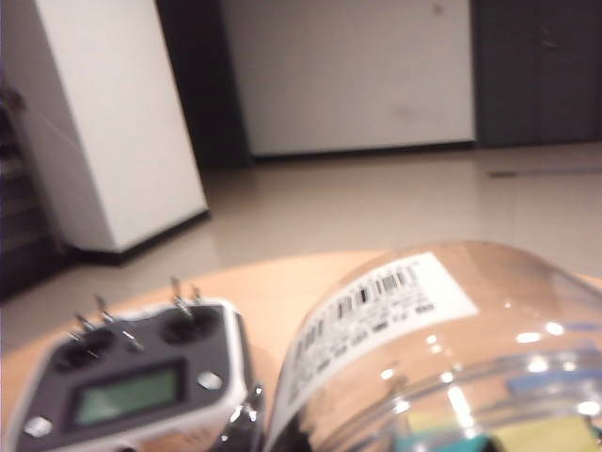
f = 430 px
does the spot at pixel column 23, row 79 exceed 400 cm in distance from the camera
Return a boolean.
false
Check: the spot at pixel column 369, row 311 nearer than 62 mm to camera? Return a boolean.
false
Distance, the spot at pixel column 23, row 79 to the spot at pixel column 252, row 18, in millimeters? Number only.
2710
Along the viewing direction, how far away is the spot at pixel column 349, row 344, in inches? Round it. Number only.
3
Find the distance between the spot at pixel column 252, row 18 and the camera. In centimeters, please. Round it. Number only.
466
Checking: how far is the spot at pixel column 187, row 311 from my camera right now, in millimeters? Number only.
388
